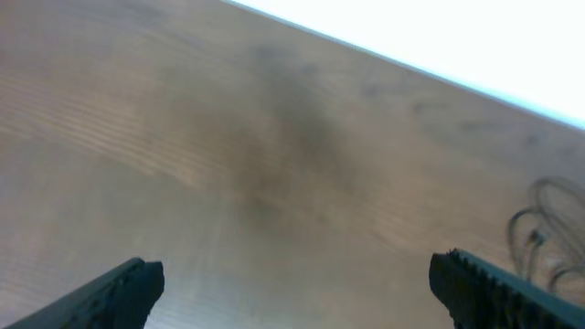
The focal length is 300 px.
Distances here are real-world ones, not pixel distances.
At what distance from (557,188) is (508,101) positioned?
7.42 inches

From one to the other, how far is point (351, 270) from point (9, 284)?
1.293 feet

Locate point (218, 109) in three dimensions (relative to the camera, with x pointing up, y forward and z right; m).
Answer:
(0.084, 0.448, -0.117)

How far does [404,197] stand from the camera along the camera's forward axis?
464 millimetres

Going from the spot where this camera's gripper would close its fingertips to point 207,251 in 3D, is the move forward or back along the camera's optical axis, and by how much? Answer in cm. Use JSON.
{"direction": "forward", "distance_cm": 27.7}

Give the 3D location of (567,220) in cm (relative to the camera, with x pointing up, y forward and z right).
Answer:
(-9.8, 51.9, 48.0)

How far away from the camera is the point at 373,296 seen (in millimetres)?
398

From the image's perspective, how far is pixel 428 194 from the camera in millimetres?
476

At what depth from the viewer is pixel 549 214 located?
20.34 inches

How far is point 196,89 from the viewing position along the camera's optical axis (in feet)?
1.481

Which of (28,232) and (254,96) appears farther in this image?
(254,96)

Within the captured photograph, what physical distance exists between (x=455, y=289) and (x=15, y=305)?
1.401 feet

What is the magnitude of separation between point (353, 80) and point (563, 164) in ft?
1.459

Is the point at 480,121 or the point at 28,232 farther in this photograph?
the point at 480,121

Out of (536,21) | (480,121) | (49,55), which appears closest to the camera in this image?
(49,55)

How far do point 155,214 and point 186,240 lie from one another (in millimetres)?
52

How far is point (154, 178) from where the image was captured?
1.282 feet

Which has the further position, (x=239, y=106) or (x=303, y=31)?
(x=303, y=31)

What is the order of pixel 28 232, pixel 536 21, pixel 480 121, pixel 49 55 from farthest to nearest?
pixel 480 121, pixel 536 21, pixel 49 55, pixel 28 232

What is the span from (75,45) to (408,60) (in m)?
0.557

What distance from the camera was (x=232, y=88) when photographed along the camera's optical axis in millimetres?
467

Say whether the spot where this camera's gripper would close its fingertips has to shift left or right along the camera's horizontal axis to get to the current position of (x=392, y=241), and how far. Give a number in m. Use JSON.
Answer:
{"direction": "right", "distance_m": 0.143}

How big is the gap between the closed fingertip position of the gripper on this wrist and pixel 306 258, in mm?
316

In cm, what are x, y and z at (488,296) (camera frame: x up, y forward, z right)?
(-3.2, 7.2, 4.7)

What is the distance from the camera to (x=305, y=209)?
422mm

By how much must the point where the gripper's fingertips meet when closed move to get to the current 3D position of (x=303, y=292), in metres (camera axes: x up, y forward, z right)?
(-0.130, 0.285, 0.011)

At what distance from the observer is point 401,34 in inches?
20.45
